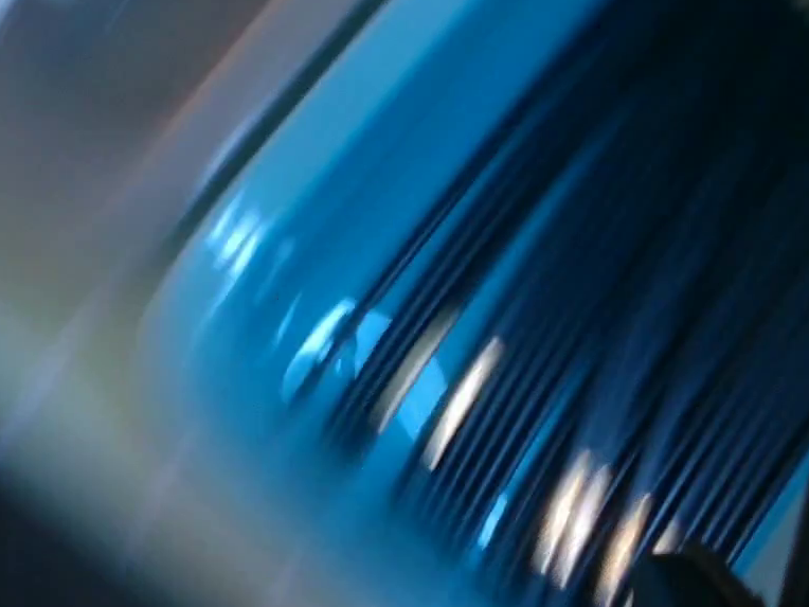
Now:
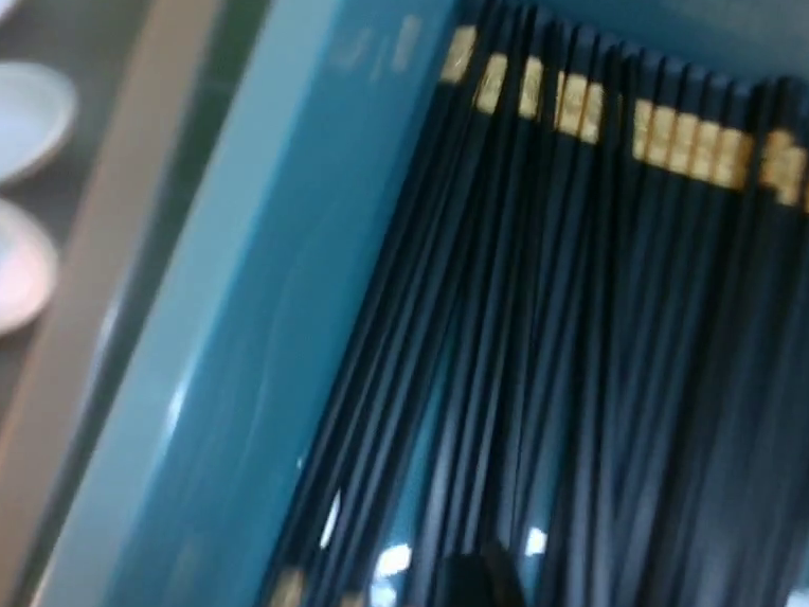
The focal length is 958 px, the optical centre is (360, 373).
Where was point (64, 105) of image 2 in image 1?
out of view
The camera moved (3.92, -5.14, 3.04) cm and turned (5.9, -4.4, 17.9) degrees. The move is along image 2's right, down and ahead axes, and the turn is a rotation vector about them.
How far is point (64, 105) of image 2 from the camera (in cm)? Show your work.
Same point in image 1: out of view, so can't triangulate
Depth ≈ 31.0 cm
